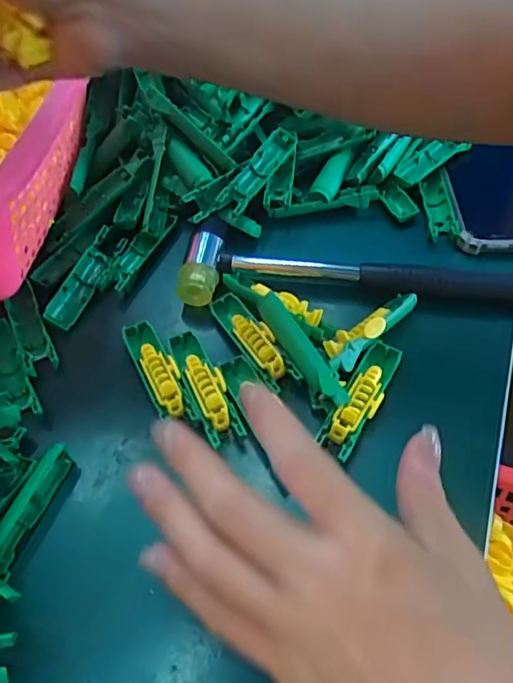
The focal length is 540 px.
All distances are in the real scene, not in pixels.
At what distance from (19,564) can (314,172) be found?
0.320 metres

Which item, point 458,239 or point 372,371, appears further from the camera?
point 458,239

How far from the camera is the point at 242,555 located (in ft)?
0.619

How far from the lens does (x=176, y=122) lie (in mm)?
374

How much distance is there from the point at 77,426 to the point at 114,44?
0.633 feet

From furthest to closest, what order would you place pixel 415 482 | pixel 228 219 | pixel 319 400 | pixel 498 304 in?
pixel 228 219, pixel 498 304, pixel 319 400, pixel 415 482

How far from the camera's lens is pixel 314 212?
1.254 feet

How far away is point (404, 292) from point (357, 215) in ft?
0.265

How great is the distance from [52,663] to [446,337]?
0.274 meters

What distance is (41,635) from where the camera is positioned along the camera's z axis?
0.236 metres

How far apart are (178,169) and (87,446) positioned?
0.197 m

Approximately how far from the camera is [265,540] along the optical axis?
0.187m

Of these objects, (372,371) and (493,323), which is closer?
(372,371)

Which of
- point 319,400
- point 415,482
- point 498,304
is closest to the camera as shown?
point 415,482

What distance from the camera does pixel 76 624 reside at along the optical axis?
0.239 metres

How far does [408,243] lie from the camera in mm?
373

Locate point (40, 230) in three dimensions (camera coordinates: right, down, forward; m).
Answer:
(-0.140, -0.072, 0.352)

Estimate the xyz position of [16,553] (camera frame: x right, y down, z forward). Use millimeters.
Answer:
(-113, 100, 255)

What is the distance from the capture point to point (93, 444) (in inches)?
11.62

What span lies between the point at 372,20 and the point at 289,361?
0.165 meters

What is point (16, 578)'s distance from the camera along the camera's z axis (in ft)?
0.820

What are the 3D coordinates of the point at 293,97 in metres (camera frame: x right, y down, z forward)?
(0.017, -0.110, 0.245)

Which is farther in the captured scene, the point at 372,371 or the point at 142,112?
the point at 142,112
